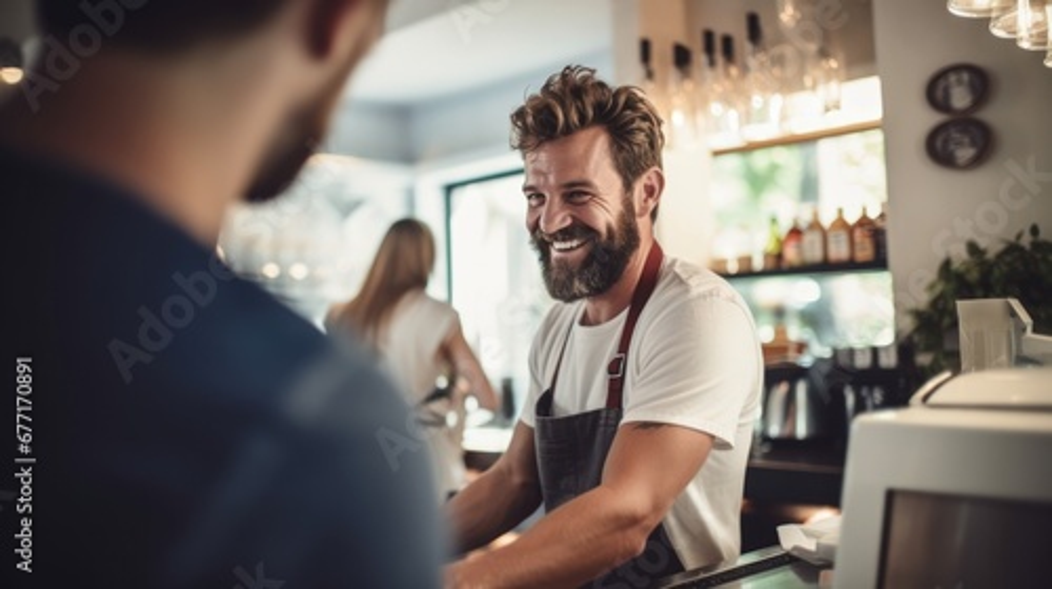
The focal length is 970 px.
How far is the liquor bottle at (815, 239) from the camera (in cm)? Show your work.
Edges: (815, 209), (815, 264)
Physical span ≈ 21.4 cm
Span in pixels = 264 − 209 = 55 px
Depth = focal length × physical span ÷ span in pixels = 970 × 21.4 ÷ 55 = 377.4 cm
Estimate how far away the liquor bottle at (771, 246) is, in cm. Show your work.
Edges: (773, 215), (772, 270)
Physical span ≈ 22.4 cm
Span in pixels = √((773 − 772)² + (270 − 215)²) = 55 px
Depth = focal length × physical span ÷ span in pixels = 970 × 22.4 ÷ 55 = 395.1 cm
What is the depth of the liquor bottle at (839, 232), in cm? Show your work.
Edges: (839, 208), (839, 263)
Physical span ≈ 21.0 cm
Span in pixels = 263 − 208 = 55 px
Depth = focal length × physical span ÷ span in pixels = 970 × 21.0 ÷ 55 = 370.4 cm
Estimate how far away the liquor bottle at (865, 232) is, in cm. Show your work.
Edges: (864, 208), (863, 263)
Physical span ≈ 20.6 cm
Span in pixels = √((864 − 863)² + (263 − 208)²) = 55 px
Depth = focal length × physical span ÷ span in pixels = 970 × 20.6 ÷ 55 = 363.3 cm
